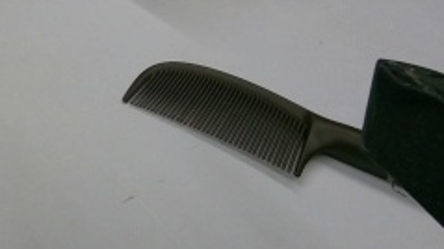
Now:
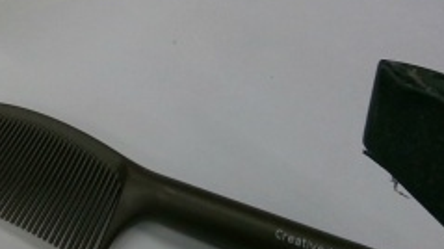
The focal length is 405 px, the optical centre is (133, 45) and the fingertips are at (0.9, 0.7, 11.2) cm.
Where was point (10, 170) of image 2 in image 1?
[216, 107]
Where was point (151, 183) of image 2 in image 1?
[336, 129]
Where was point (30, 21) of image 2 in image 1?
[199, 15]
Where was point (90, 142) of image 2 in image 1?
[276, 98]
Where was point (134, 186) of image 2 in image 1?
[319, 130]
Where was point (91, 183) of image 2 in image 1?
[282, 123]
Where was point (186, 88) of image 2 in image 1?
[338, 75]
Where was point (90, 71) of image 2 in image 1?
[257, 55]
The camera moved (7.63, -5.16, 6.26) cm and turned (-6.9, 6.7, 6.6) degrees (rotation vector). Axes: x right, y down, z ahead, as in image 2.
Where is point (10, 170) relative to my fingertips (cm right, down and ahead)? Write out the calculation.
Match in image 1: (216, 107)
Lens distortion: small
Corrected for the turn = (216, 107) rotated by (6.9, -6.7, -6.6) degrees = (171, 50)
Shift in x = 171 - 10 = 161 px
Pixels from centre = 171 - 133 = 38 px
Depth = (focal length * move right - pixels from centre * move ahead) / shift = (405 * 7.63 - 38 * 6.26) / 161 = (3090.15 - 237.88) / 161 = 2852.27 / 161 = 17.7 cm
Right of the camera = (x - centre x) * depth / focal length = (10 - 133) * 17.7 / 405 = -5.4 cm
Down from the camera = (y - centre y) * depth / focal length = (170 - 45) * 17.7 / 405 = 5.5 cm
Offset = (right, down, depth) - fingertips = (-5.4, 5.5, 17.7) - (0.9, 0.7, 11.2) = (-6.3, 4.8, 6.5) cm
Between the fingers? no
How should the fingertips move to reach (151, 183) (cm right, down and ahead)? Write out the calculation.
Match in image 1: (336, 129)
Lens distortion: small
Corrected for the turn = (336, 129) rotated by (6.9, -6.7, -6.6) degrees = (282, 57)
Shift in x = 282 - 151 = 131 px
Pixels from centre = 282 - 133 = 149 px
Depth = (focal length * move right - pixels from centre * move ahead) / shift = (405 * 7.63 - 149 * 6.26) / 131 = (3090.15 - 932.74) / 131 = 2157.41 / 131 = 16.5 cm
Right of the camera = (x - centre x) * depth / focal length = (151 - 133) * 16.5 / 405 = 0.7 cm
Down from the camera = (y - centre y) * depth / focal length = (183 - 45) * 16.5 / 405 = 5.6 cm
Offset = (right, down, depth) - fingertips = (0.7, 5.6, 16.5) - (0.9, 0.7, 11.2) = (-0.2, 4.9, 5.3) cm
Between the fingers? no
